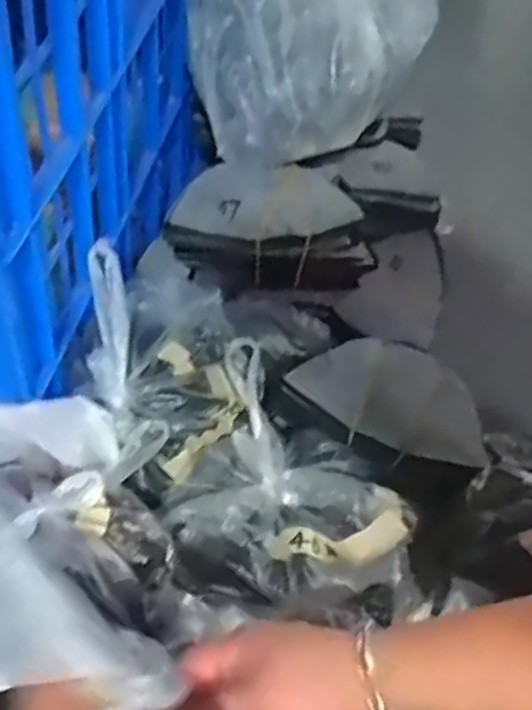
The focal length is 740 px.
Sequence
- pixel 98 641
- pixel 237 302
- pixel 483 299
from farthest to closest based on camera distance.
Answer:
pixel 483 299
pixel 237 302
pixel 98 641

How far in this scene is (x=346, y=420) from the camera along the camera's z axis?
1.897 feet

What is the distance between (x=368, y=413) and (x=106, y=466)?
0.697ft

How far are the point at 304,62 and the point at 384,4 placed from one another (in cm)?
10.3

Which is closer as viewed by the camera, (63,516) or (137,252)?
(63,516)

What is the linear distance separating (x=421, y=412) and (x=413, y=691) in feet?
0.94

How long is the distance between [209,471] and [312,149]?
0.31 metres

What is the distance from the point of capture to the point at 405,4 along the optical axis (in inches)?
26.24

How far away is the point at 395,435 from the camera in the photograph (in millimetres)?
568

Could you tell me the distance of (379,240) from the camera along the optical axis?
2.481ft

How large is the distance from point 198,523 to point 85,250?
0.693 ft

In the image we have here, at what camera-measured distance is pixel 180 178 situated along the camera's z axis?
0.79 metres

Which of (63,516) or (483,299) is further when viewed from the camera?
(483,299)

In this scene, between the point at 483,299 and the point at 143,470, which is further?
the point at 483,299

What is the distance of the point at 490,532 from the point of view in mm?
548

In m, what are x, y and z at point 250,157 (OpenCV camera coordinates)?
(-0.014, -0.169, 0.654)

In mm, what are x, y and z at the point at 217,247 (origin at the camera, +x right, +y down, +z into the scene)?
(-43, -93, 655)

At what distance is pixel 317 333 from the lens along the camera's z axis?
2.295ft

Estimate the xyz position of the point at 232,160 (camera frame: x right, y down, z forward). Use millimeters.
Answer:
(-31, -171, 670)

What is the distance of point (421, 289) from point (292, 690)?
0.49 metres

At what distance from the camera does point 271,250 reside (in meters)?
0.66

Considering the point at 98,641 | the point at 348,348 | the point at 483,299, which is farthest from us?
the point at 483,299

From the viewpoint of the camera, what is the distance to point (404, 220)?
0.75 m
